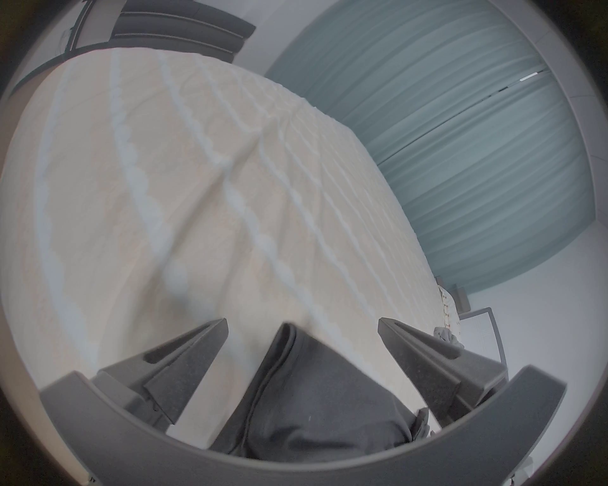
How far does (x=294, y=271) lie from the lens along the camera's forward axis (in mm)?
156

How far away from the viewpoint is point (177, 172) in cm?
10.2

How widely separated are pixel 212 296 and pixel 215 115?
0.203m

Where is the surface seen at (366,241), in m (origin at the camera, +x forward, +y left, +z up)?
(0.307, -0.122, 0.004)

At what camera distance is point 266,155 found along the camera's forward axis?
0.619 ft

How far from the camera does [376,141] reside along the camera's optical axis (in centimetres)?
118.4

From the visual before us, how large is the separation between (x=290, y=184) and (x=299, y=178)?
1.15 inches

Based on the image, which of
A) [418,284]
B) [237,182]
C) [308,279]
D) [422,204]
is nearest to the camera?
[237,182]

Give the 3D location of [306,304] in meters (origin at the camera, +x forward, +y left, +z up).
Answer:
(0.150, -0.002, -0.058)

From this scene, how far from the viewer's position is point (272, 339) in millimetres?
115

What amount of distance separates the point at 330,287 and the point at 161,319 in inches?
6.24

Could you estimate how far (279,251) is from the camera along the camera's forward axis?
15.2 cm

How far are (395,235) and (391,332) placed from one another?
53.1 centimetres

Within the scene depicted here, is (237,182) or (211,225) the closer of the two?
(211,225)

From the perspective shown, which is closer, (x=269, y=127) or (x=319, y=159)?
(x=269, y=127)

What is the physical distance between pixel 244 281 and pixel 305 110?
547 mm

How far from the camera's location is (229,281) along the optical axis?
11.0 cm

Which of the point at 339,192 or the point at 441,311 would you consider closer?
the point at 339,192

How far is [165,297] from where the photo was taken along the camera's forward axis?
0.253ft

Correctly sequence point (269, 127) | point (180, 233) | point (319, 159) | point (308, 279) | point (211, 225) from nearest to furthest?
point (180, 233)
point (211, 225)
point (308, 279)
point (269, 127)
point (319, 159)

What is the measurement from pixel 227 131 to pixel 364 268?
0.273 m

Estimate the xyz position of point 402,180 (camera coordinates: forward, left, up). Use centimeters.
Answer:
(122.7, -84.6, 54.0)

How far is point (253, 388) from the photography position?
0.085 metres
